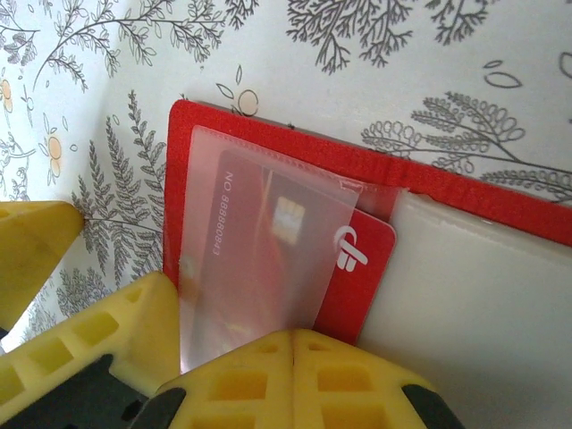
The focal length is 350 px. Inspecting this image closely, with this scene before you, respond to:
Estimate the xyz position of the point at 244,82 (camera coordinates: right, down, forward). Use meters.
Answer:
(-0.012, -0.037, 0.098)

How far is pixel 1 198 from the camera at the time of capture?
22.4 centimetres

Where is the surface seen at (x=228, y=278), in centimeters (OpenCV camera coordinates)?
(-1.9, 2.0, 11.0)

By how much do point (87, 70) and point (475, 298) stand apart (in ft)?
0.525

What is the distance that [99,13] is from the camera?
13.1 centimetres

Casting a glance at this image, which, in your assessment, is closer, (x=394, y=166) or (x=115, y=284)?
(x=394, y=166)

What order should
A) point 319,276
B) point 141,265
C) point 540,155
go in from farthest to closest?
1. point 141,265
2. point 319,276
3. point 540,155

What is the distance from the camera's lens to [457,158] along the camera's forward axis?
0.071 metres

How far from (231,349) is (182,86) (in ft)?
0.286

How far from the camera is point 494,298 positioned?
0.071m

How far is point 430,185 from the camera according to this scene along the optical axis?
2.86 inches

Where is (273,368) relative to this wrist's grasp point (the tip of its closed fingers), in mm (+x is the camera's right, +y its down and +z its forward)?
(-4, -4, -23)

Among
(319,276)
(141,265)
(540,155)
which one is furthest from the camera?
(141,265)

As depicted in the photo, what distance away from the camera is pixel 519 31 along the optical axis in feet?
0.202

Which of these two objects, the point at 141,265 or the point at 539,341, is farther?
the point at 141,265

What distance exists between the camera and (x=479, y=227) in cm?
7.0

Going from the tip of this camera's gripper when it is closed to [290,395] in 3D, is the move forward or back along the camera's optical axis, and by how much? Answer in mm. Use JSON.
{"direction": "back", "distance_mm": 32}

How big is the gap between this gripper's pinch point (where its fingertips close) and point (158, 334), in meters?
0.042

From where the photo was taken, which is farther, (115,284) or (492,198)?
(115,284)

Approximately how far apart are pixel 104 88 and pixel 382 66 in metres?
0.113

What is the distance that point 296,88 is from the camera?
8.9cm

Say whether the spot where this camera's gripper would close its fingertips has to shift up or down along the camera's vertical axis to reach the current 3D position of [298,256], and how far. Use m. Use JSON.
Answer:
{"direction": "up", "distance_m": 0.025}

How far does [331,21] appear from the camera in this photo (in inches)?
3.18

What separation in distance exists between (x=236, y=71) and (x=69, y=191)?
120mm

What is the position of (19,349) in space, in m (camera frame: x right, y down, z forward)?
(-0.069, 0.035, 0.089)

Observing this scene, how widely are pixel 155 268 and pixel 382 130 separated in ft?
0.338

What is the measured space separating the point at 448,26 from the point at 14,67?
0.689ft
